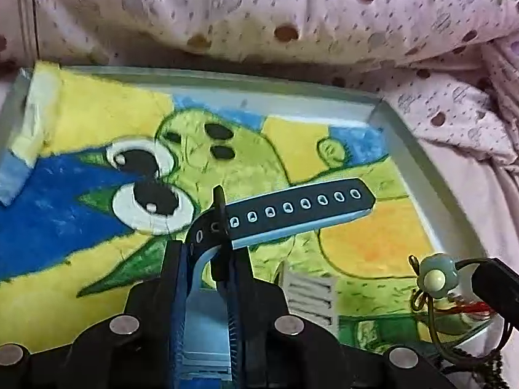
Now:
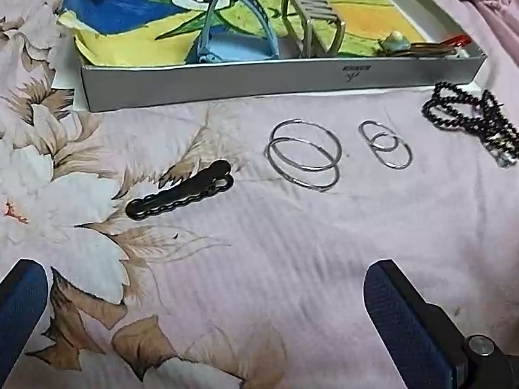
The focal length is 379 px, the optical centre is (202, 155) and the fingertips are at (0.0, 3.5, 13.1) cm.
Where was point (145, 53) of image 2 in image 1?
[63, 320]
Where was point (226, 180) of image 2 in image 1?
out of view
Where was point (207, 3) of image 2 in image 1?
[161, 215]
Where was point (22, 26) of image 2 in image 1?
out of view
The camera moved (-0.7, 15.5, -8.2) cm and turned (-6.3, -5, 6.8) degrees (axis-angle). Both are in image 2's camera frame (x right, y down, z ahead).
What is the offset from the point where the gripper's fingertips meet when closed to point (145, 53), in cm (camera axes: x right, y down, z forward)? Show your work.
In image 1: (63, 320)
Lens distortion: too large to triangulate
Depth by eye ~ 27.4 cm
Right of the camera ~ -4.2 cm
Down from the camera ~ -7.7 cm
From the fingertips = (right, down, depth) - fingertips = (-4.2, -7.7, 27.4) - (0.0, 3.5, 13.1) = (-4.2, -11.2, 14.3) cm
Between the fingers? no
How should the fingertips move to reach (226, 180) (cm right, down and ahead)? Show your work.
In image 1: out of view, so can't triangulate
Depth by eye ~ 19.9 cm
Right of the camera = (x - centre x) * depth / focal length = (226 - 202) * 19.9 / 379 = 1.3 cm
Down from the camera = (y - centre y) * depth / focal length = (180 - 155) * 19.9 / 379 = 1.3 cm
From the fingertips = (right, down, depth) - fingertips = (1.3, 1.3, 19.9) - (0.0, 3.5, 13.1) = (1.3, -2.2, 6.8) cm
Between the fingers? no
